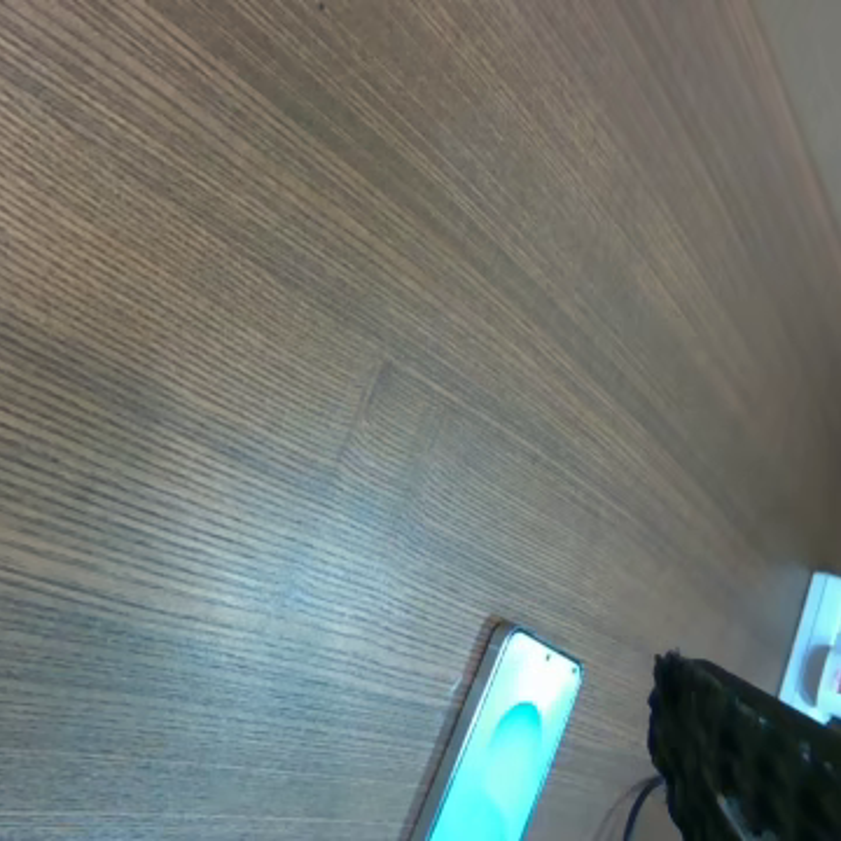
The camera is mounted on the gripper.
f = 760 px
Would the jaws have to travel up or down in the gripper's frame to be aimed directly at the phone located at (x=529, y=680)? down
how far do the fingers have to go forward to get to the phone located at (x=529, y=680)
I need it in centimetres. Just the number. 16.5
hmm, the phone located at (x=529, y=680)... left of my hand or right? right
